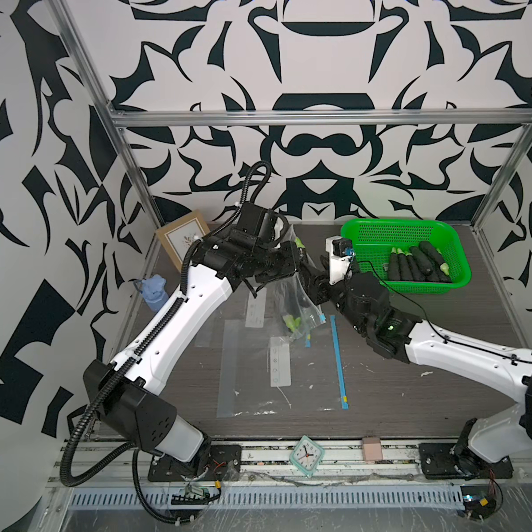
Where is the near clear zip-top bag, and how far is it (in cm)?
(265, 366), 89.7 cm
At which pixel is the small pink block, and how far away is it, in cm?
(372, 450), 76.0 cm
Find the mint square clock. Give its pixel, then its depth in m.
(307, 455), 0.747 m
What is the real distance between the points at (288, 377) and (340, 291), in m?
0.35
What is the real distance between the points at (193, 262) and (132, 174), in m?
0.73
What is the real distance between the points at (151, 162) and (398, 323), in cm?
90.7
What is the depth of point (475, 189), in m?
1.17
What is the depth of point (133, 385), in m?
0.41
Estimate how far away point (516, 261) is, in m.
1.01
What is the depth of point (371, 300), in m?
0.56
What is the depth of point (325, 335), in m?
0.95
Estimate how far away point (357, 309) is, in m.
0.59
